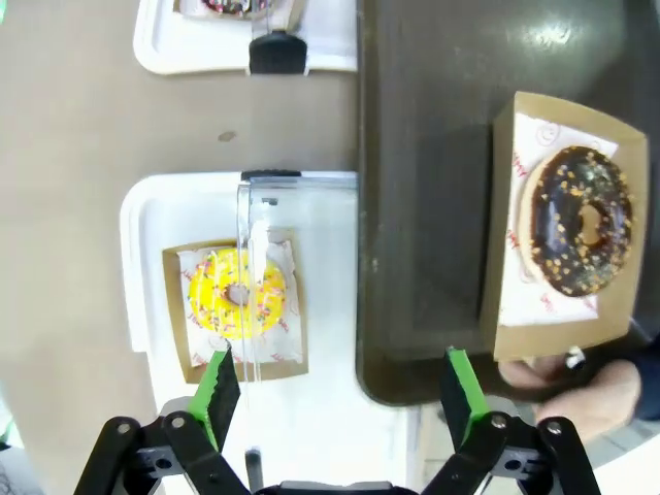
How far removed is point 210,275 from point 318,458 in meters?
0.26

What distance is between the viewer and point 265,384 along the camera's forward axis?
394 millimetres

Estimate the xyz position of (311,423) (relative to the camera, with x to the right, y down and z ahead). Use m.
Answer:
(-0.022, 0.197, 0.410)

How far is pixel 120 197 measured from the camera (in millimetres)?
351

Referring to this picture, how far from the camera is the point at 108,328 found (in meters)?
0.37

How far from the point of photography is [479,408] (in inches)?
3.76

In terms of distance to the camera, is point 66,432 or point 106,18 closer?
point 106,18

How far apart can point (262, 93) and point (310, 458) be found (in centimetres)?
42.6

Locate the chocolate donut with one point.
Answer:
(578, 235)

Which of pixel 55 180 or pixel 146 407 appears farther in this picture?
pixel 146 407

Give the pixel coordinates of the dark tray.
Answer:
(433, 206)

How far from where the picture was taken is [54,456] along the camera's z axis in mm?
379

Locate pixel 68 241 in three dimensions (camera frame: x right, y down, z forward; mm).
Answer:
(-295, -16, 348)

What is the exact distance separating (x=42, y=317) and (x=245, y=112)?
1.129 ft

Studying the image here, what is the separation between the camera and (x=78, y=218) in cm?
34.7

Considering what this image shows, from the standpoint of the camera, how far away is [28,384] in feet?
1.19

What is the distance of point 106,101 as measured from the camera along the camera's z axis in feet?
1.09

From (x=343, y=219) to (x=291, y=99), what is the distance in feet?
0.45

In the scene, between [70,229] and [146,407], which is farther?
[146,407]
